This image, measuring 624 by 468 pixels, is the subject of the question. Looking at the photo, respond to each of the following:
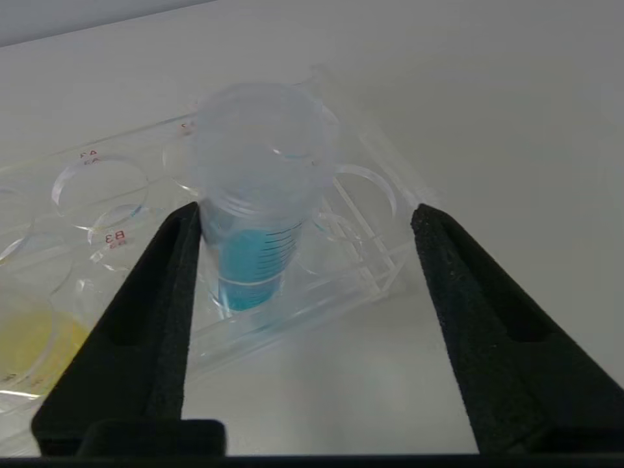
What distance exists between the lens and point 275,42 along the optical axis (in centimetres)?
30.1

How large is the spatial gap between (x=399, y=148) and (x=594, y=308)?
133 mm

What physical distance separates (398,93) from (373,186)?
8.5cm

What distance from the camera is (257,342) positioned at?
0.190 meters

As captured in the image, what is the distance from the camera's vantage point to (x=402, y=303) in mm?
211

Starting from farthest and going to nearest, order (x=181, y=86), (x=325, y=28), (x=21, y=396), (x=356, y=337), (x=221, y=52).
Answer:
(x=325, y=28), (x=221, y=52), (x=181, y=86), (x=356, y=337), (x=21, y=396)

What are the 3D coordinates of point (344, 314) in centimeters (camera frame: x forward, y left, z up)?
(20.4, -1.5, -3.8)

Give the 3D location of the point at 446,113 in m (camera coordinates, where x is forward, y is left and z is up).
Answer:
(0.285, -0.089, 0.080)

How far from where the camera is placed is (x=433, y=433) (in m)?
0.182

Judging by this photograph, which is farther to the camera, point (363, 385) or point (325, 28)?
point (325, 28)

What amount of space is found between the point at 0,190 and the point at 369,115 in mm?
221

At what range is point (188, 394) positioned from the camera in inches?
6.91

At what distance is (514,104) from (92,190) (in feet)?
0.911

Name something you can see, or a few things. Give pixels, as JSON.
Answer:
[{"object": "clear tube rack", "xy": [366, 260]}]

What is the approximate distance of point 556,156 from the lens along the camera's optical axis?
278 mm

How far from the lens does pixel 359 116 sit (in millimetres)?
273

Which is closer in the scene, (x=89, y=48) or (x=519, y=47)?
(x=89, y=48)

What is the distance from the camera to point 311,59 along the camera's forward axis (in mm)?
296
